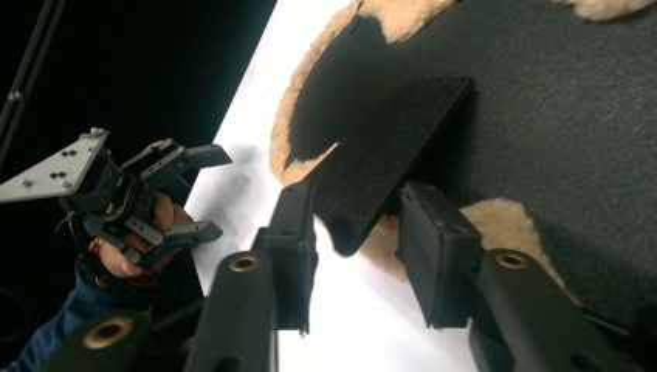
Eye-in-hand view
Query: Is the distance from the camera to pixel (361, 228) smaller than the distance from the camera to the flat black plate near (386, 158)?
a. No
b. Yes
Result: b.
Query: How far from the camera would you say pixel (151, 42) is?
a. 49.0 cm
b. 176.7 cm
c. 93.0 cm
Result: c.
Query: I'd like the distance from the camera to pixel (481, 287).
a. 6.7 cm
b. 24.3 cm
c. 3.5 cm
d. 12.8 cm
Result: a.
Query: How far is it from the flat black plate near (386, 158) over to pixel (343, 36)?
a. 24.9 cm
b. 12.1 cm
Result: b.
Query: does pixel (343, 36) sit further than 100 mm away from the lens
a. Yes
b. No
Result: a.
